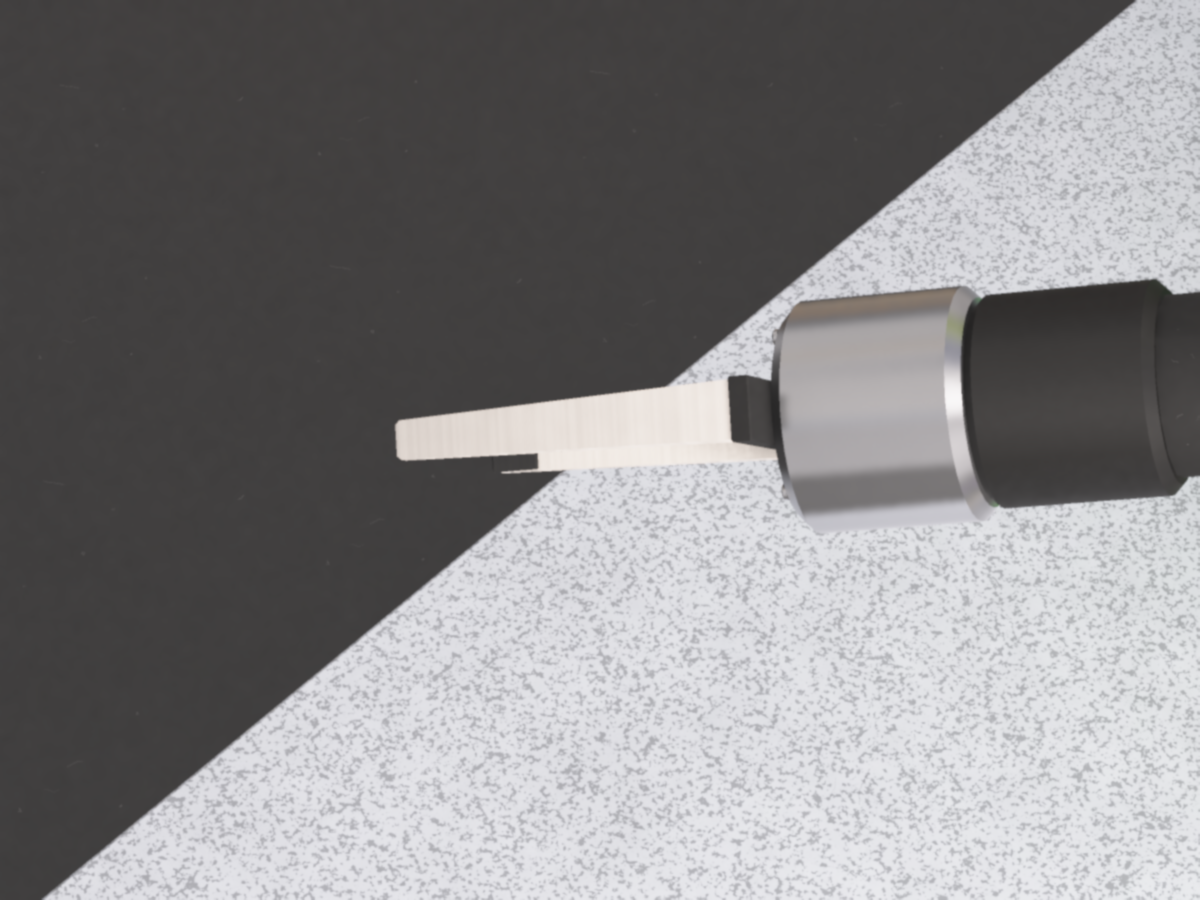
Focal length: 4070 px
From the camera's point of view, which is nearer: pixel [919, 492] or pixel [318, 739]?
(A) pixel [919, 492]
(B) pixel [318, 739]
(A)
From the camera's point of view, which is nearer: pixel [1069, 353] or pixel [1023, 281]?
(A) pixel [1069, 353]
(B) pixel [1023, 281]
(A)
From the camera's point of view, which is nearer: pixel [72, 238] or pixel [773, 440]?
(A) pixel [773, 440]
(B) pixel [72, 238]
(A)
